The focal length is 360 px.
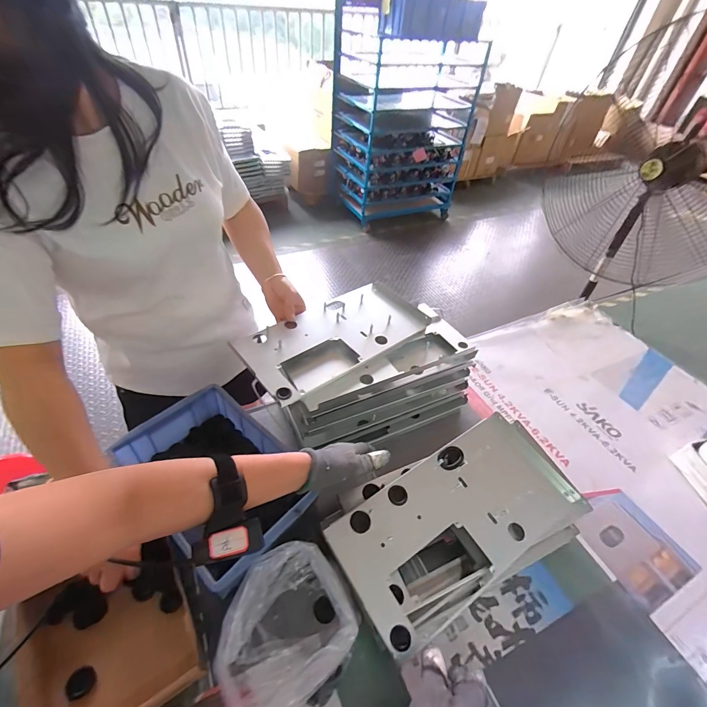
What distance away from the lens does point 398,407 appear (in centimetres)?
68.5

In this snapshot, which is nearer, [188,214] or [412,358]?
[188,214]

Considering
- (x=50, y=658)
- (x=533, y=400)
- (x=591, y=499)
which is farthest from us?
(x=533, y=400)

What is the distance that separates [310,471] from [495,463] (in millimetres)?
319

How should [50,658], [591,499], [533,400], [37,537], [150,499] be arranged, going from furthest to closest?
[533,400]
[591,499]
[50,658]
[150,499]
[37,537]

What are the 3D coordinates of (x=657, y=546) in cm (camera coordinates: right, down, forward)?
(49.6, 31.7, 59.6)

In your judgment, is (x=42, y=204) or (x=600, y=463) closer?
(x=42, y=204)

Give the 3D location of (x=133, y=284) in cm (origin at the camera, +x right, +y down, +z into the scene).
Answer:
(-34.0, -10.5, 54.2)

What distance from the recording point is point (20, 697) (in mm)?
394

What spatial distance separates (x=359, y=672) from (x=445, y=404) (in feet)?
1.50

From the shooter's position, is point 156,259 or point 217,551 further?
point 156,259

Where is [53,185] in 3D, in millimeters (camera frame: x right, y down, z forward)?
(-387, -215, 451)

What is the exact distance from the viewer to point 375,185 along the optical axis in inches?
105.89

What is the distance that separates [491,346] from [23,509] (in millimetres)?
891

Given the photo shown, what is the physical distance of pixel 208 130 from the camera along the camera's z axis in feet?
1.90

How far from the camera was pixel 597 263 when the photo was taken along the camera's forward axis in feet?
5.04

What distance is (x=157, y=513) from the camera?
0.32m

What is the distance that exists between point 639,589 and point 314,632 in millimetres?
487

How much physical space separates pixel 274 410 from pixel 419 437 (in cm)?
29.8

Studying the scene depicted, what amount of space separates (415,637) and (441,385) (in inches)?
15.98

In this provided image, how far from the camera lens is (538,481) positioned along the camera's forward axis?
0.56m

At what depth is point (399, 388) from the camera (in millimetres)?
657

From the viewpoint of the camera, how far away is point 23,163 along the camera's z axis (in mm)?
426
